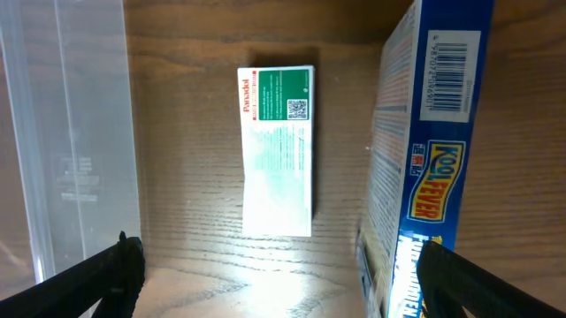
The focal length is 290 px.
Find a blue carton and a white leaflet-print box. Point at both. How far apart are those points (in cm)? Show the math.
Blue carton: at (433, 54), depth: about 10.6 cm
White leaflet-print box: at (276, 88), depth: about 19.2 cm
Offset across the image: about 6.0 cm
Depth offset = 19.2 - 10.6 = 8.6 cm
Distance = sqrt(offset across the image^2 + depth offset^2) = sqrt(6.0^2 + 8.6^2) = 10.5 cm
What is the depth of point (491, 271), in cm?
21.7
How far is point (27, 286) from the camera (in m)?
0.28
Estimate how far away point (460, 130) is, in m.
0.11
